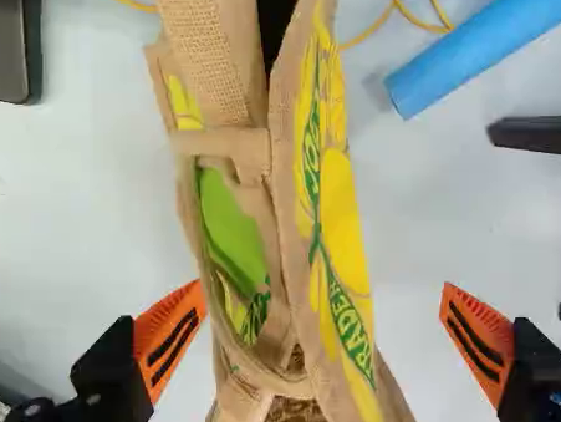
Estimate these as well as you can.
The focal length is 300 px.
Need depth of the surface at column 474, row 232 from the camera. 49.2cm
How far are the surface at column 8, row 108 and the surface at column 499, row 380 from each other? 55.0cm
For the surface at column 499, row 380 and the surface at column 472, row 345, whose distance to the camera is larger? the surface at column 472, row 345
